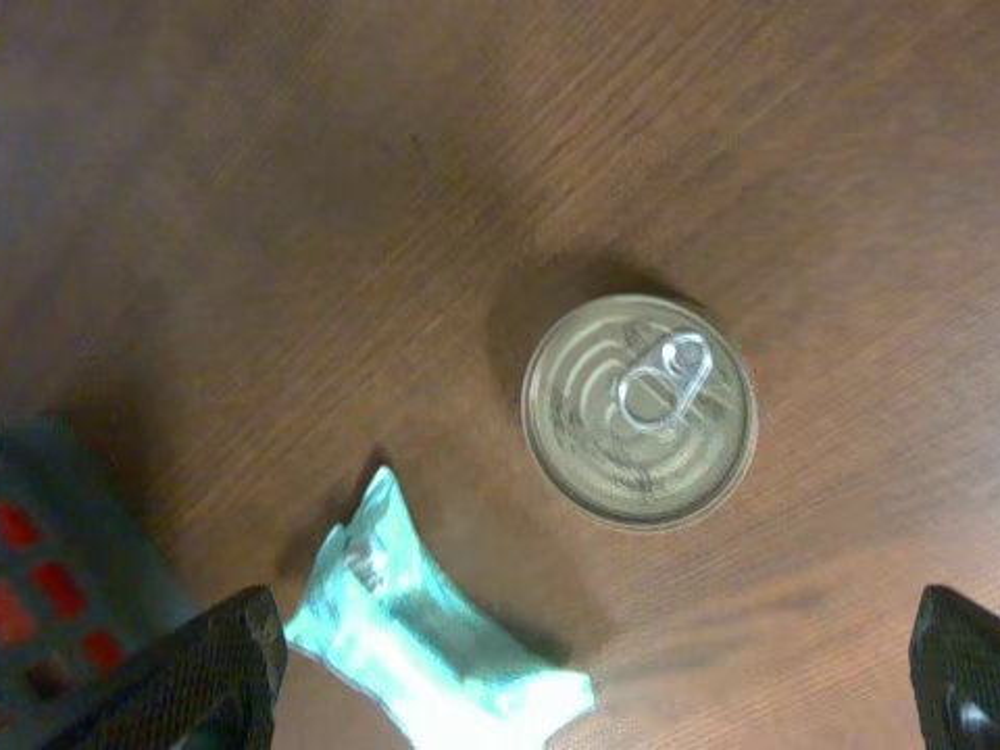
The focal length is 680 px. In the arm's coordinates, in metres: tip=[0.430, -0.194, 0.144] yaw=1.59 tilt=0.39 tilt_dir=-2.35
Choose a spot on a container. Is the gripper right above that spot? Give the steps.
Container: pixel (638, 398)
Where the gripper would land: (712, 427)
Offset right in the picture ≈ -0.023 m
Offset up in the picture ≈ 0.008 m
Picture right, in the arm's axes = (cos(yaw), sin(yaw)) = (cos(1.59), sin(1.59)) = (-0.019, 1.000)
Picture up, in the arm's axes = (-sin(yaw), cos(yaw)) = (-1.000, -0.019)
Move = offset right × picture right + offset up × picture up = -0.023 × (-0.019, 1.000) + 0.008 × (-1.000, -0.019) = (-0.008, -0.023) m
Goal = tip + move = (0.430, -0.194) + (-0.008, -0.023) = (0.422, -0.217) m
Length of the move = √((-0.008)² + (-0.023)²) = 0.024 m
Lined up (within 0.02 m)? 0.024 ≥ 0.02, so no
